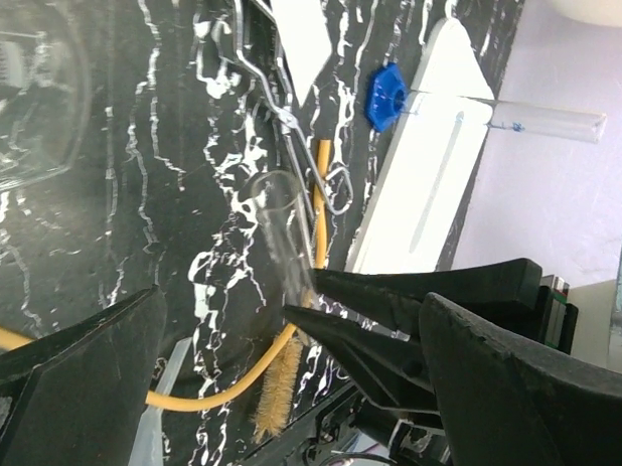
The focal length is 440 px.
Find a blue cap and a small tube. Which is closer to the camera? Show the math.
Blue cap: pixel (386, 88), depth: about 36.6 cm
Small tube: pixel (277, 190), depth: about 30.9 cm
Depths: 30.9 < 36.6
Answer: small tube
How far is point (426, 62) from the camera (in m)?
0.409
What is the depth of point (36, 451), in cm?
7.7
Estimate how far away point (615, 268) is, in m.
0.603
